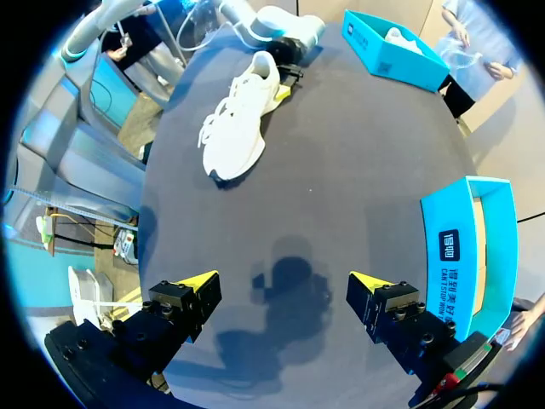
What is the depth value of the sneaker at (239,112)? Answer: 10.8 inches
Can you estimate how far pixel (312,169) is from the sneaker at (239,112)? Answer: 6.7 inches
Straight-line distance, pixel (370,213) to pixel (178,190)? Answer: 15.5 inches
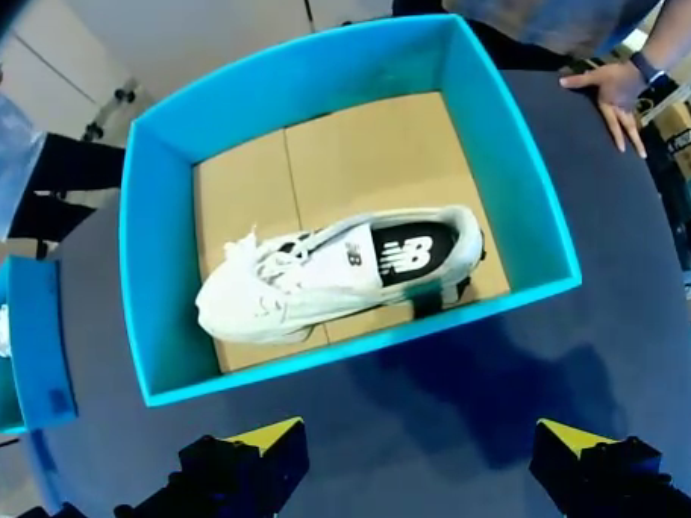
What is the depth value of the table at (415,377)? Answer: 12.7 inches
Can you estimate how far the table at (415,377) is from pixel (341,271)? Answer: 6.3 inches
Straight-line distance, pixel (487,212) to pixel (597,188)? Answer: 7.3 inches
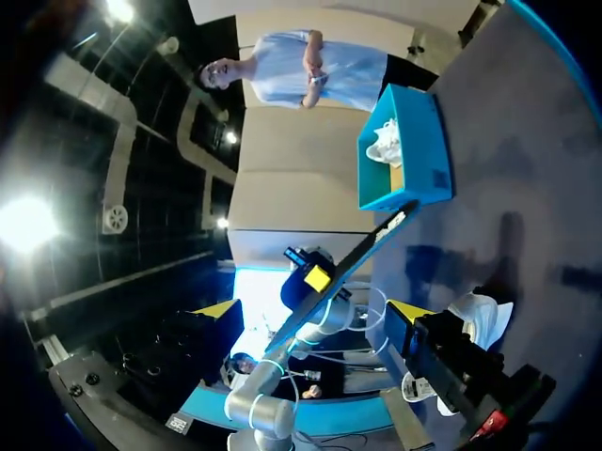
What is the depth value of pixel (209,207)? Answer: 168.8 inches
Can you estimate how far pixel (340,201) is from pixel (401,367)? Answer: 64.7 inches
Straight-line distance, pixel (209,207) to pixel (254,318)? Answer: 137.3 inches
